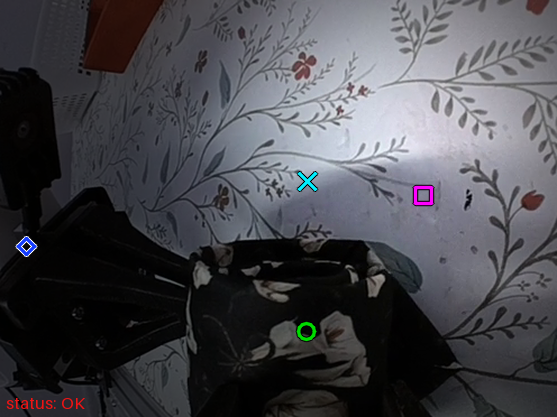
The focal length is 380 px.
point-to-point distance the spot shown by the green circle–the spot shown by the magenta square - 6 cm
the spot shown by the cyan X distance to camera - 16 cm
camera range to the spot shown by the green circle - 8 cm
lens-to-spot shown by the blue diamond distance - 16 cm
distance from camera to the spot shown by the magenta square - 12 cm
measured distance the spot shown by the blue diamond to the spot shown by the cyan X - 14 cm
